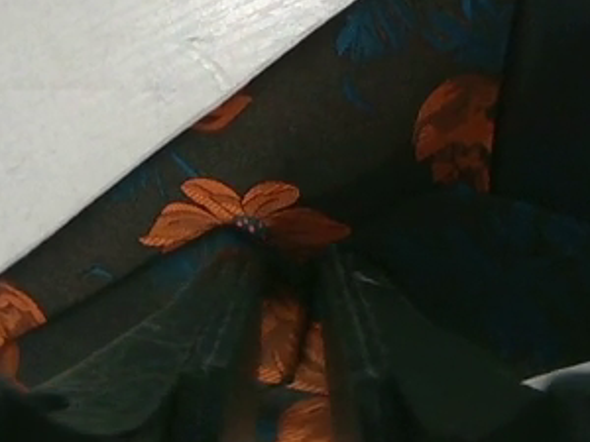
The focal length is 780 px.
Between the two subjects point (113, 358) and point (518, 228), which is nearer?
point (113, 358)

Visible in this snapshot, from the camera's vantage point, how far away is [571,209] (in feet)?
0.414

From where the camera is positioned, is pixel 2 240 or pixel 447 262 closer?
pixel 447 262

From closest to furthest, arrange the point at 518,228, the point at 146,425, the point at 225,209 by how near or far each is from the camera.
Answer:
the point at 146,425, the point at 518,228, the point at 225,209

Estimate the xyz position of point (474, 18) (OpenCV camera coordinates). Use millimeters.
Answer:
(29, -32, 121)

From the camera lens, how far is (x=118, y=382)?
0.081 metres

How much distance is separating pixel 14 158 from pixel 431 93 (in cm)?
10.1

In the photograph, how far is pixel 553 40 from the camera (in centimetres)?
11.7

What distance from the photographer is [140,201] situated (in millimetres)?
166

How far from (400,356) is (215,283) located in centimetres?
3.7

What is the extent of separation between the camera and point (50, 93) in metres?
0.166

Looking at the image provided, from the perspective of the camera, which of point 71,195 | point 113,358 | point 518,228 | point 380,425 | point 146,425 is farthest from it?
point 71,195

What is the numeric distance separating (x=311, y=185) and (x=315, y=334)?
0.099 feet

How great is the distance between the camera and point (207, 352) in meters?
0.090

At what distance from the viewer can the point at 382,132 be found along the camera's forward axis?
0.133m

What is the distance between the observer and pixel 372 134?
134 mm

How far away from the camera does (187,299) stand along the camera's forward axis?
0.361 ft

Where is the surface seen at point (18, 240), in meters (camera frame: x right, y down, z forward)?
(-0.067, 0.005, 0.189)

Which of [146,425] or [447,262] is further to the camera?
[447,262]

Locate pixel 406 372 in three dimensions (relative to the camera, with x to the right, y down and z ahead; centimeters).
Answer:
(1.2, 1.6, 8.5)

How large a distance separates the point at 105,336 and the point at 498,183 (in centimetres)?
9.6

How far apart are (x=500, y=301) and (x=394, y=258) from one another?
20mm
